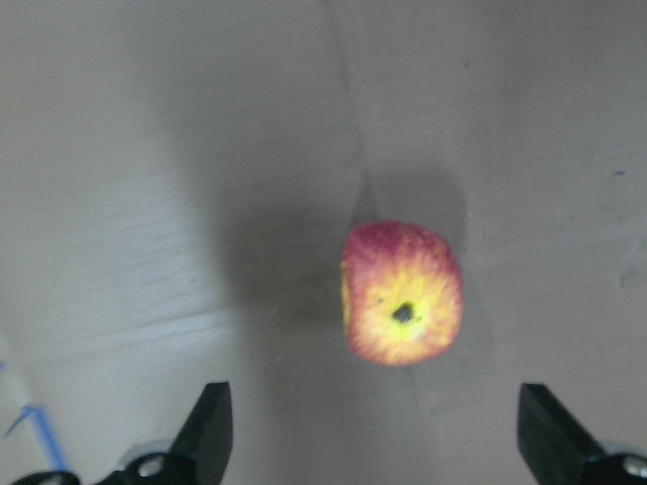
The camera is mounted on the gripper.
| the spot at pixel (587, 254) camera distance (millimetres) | 265 |
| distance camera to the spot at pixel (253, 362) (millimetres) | 281 |
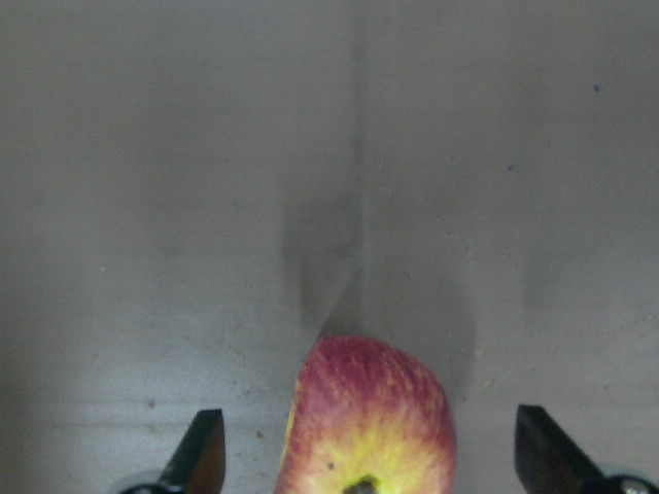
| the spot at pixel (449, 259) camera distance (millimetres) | 189 |
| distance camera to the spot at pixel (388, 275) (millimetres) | 189 |
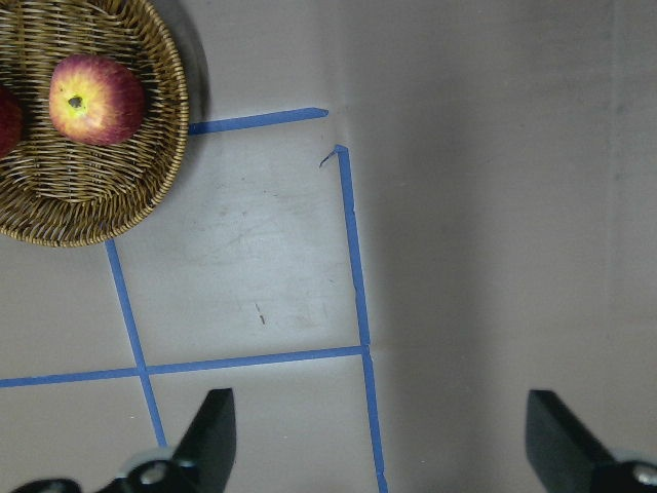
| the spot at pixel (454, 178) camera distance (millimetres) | 437 |
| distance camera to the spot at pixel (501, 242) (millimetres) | 454 |
